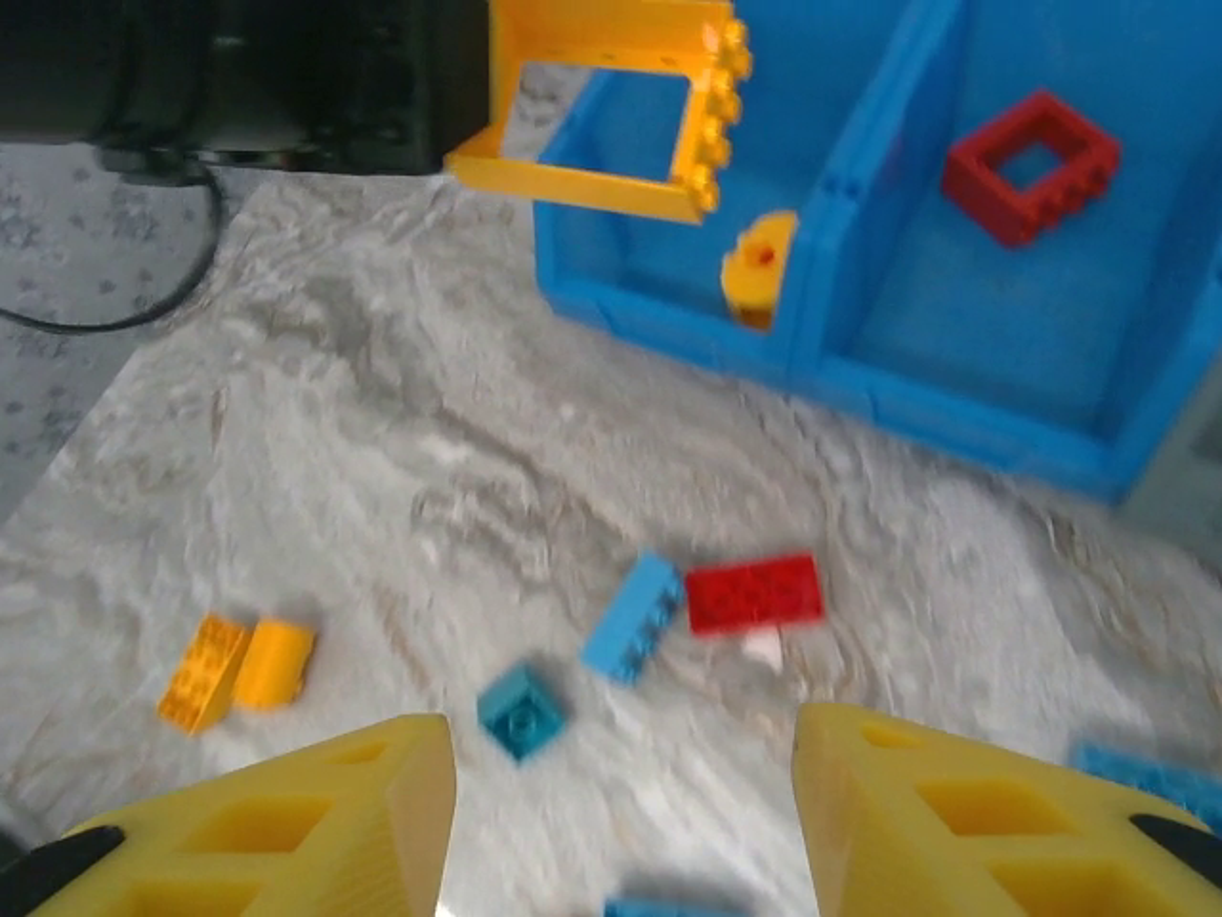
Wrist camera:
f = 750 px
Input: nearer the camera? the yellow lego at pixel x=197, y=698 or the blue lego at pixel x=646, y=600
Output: the blue lego
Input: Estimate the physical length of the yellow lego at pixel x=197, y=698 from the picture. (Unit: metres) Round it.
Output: 0.06m
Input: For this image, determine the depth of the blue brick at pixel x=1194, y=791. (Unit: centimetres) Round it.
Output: 29cm
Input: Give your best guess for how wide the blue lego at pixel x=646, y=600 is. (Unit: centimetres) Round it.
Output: 3cm
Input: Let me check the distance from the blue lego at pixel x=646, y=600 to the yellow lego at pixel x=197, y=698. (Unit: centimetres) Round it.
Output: 27cm
